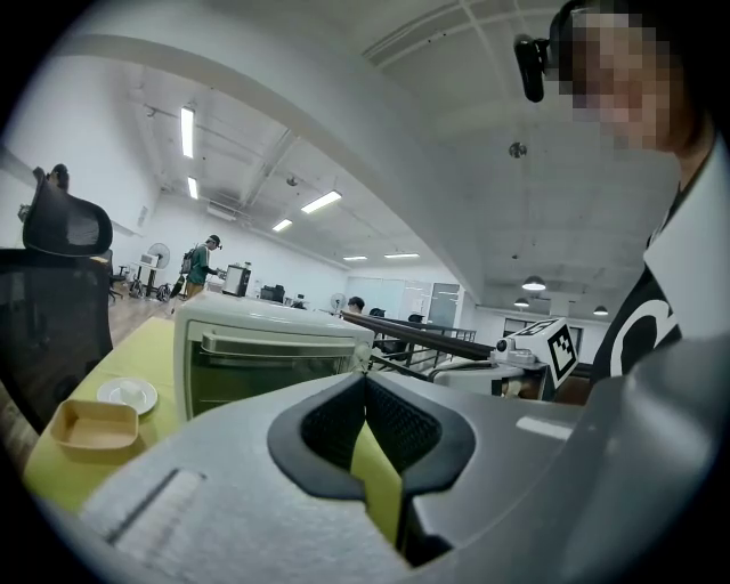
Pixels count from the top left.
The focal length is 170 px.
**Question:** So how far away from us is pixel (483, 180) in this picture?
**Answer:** Around 6.6 feet.

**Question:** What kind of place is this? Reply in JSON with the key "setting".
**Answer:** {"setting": "open-plan office or workspace"}

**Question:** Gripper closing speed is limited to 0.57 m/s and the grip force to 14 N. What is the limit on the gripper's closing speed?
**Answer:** 0.57 m/s

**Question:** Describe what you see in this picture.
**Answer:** A gripper's dark jaws are in the foreground, with a toaster oven, a plate and a light brown tray on a yellow-green tabletop, and people in a large white room behind.

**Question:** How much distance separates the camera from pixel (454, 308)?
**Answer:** Around 15.9 feet.

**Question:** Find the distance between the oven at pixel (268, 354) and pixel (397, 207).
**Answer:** Around 6.1 feet.

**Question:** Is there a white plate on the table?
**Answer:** Yes, there is.

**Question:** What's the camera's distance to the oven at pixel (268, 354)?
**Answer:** Around 0.8 feet.

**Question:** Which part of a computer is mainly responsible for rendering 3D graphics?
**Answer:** The graphics card (GPU)

